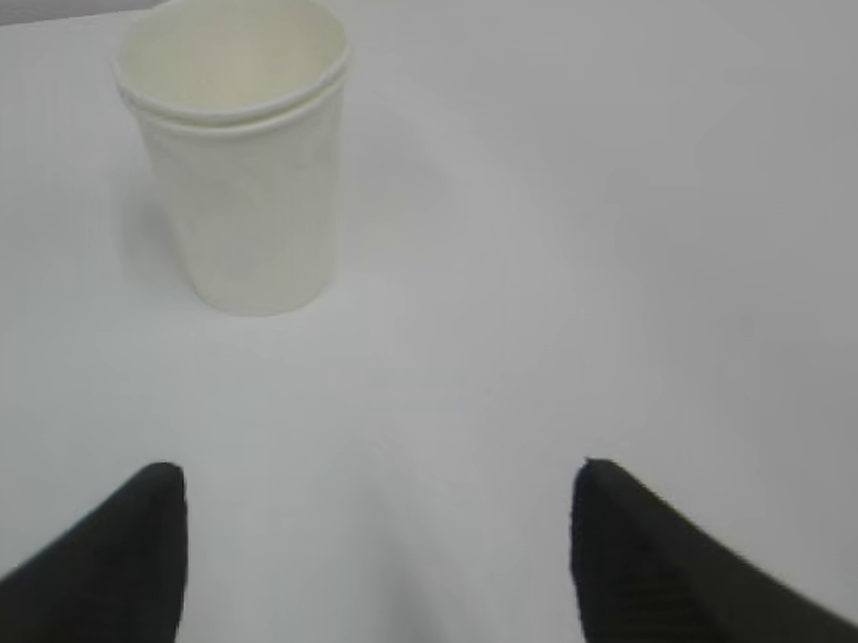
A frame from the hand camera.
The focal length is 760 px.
Give the vertical distance between the gripper's pointing direction and the cup in the hand-mounted camera view. (in cm) Round it. Format: JSON Count down as positive.
=> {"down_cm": -4}
Depth of the cup from the viewer in cm? Round it. Format: JSON
=> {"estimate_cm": 21}
What side-to-side motion aligns the claw with the cup in cm? Round it. Format: JSON Use signs: + is right.
=> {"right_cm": -4}
